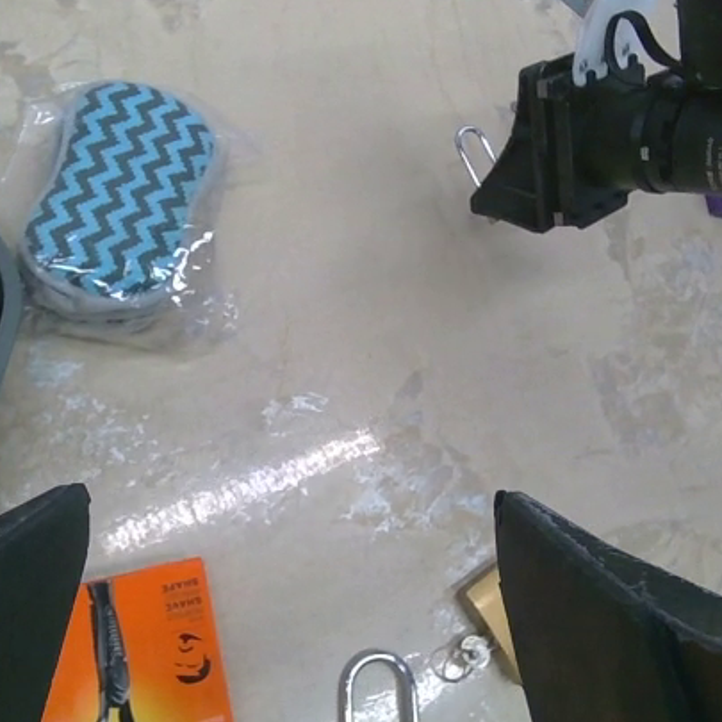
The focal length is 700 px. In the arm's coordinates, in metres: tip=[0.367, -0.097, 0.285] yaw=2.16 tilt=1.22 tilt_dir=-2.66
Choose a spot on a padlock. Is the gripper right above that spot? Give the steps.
Padlock: at (409, 694)
Where the gripper would land: (172, 593)
Offset right in the image ≈ 0.145 m
Offset up in the image ≈ -0.053 m
Image right, in the arm's axes = (cos(yaw), sin(yaw)) = (cos(2.16), sin(2.16)) = (-0.556, 0.831)
Image up, in the arm's axes = (-sin(yaw), cos(yaw)) = (-0.831, -0.556)
Move = offset right * image right + offset up * image up = 0.145 * (-0.556, 0.831) + (-0.053) * (-0.831, -0.556) = (-0.037, 0.150) m
Goal = tip + move = (0.367, -0.097) + (-0.037, 0.150) = (0.330, 0.053) m
Distance to move = sqrt((-0.037)^2 + 0.150^2) = 0.154 m
Lined up (within 0.02 m)? 0.154 >= 0.02, so no
